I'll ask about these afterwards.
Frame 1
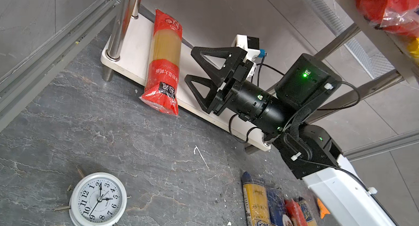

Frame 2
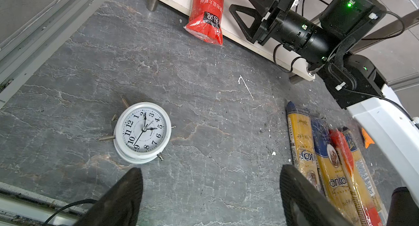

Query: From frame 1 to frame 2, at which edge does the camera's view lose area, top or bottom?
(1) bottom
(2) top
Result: 2
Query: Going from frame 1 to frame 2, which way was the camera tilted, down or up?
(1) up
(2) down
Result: 2
